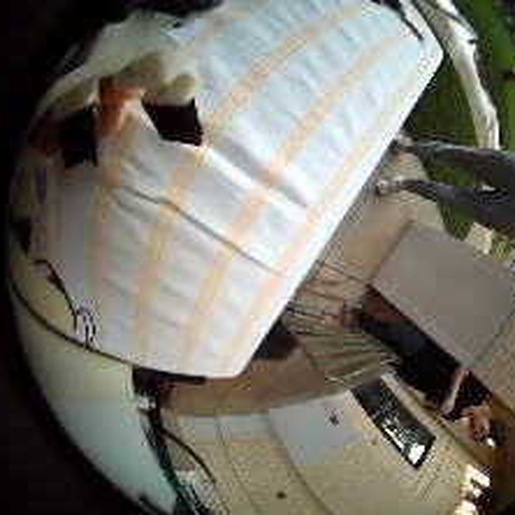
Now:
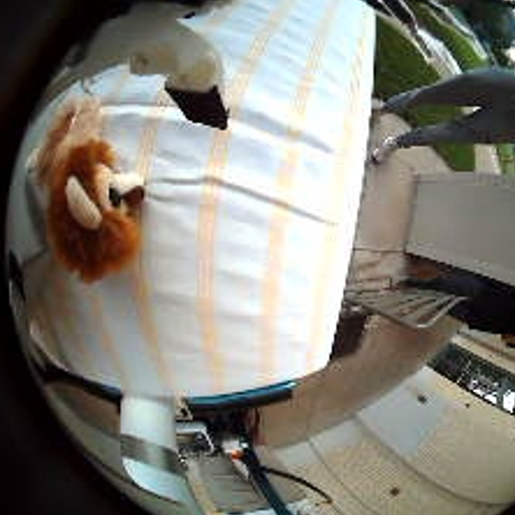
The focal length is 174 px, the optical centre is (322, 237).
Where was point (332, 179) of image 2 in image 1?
[294, 234]
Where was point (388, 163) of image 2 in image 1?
[389, 198]
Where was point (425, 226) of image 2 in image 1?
[397, 269]
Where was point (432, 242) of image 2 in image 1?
[397, 286]
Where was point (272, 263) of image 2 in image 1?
[207, 291]
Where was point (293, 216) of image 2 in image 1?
[239, 259]
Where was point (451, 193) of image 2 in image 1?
[433, 250]
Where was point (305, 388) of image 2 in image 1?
hidden
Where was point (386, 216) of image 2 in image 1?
[364, 246]
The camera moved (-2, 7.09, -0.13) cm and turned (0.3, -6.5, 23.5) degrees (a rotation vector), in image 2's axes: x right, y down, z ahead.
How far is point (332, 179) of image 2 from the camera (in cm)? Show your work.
In image 1: (294, 234)
Lens distortion: small
Corrected for the turn = (294, 234) rotated by (-0.3, 6.5, -23.5) degrees = (315, 242)
Parallax in y = 242 - 179 = 63 px
Pixels from centre = 242 - 237 = 5 px
Depth = (focal length * move down - pixels from centre * move ahead) / parallax = (174 * 7.09 - 5 * (-0.13)) / 63 = (1233.66 - (-0.65)) / 63 = 1234.31 / 63 = 19.6 cm
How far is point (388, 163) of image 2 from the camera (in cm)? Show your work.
In image 1: (389, 198)
Lens distortion: too large to triangulate
Depth by eye ≈ 129.0 cm
